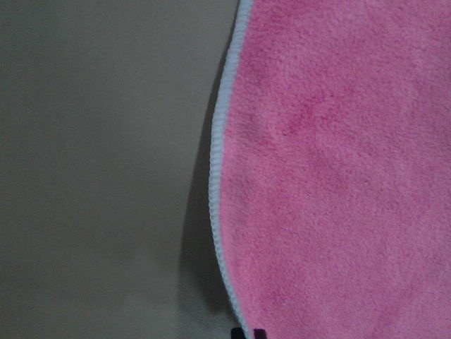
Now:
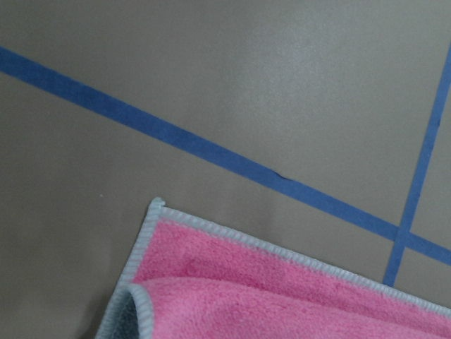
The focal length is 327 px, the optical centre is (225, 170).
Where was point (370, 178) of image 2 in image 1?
out of view
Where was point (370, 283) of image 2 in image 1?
out of view
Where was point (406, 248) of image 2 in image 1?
out of view
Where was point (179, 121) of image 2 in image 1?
out of view
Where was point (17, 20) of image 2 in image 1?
out of view
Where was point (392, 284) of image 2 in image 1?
out of view
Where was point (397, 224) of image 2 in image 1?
out of view
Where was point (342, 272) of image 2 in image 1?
out of view
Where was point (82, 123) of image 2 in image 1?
out of view
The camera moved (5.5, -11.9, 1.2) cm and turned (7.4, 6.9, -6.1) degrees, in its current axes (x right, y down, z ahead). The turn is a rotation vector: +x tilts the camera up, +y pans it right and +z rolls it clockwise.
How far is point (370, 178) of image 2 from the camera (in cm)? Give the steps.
Same point in image 1: out of view, so can't triangulate
Estimated depth ≈ 20.7 cm
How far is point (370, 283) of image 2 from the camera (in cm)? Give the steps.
Same point in image 1: out of view, so can't triangulate
Estimated depth ≈ 20.4 cm
